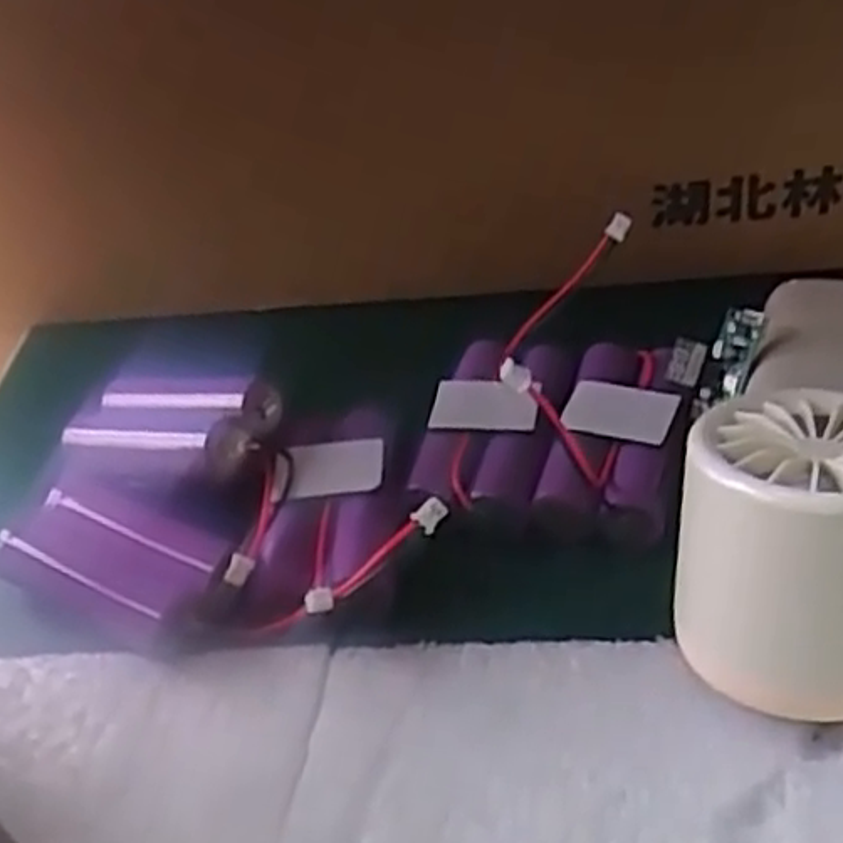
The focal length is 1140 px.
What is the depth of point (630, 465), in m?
0.306
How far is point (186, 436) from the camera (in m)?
0.330
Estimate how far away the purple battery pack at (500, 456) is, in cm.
32.8
